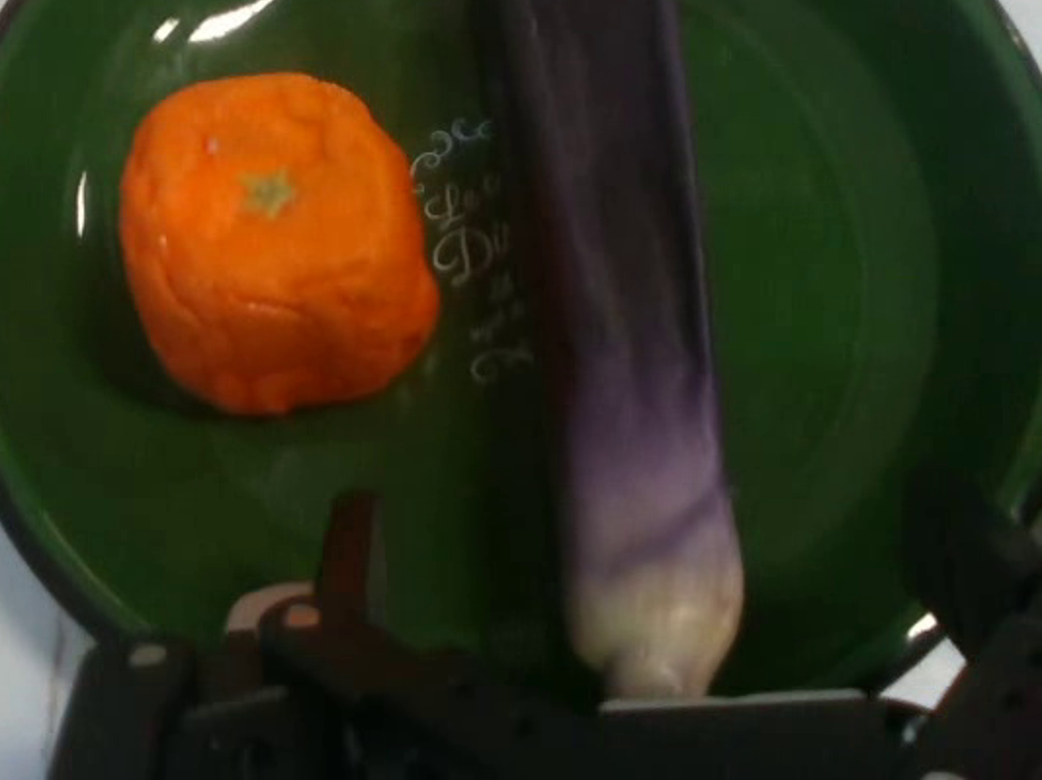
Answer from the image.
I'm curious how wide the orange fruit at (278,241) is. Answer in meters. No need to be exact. 0.06m
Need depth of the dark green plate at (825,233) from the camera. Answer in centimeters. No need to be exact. 25cm
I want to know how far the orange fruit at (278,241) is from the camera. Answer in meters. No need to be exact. 0.20m
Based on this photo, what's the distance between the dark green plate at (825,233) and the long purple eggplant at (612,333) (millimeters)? 68mm
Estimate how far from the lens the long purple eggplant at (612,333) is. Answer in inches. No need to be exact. 8in
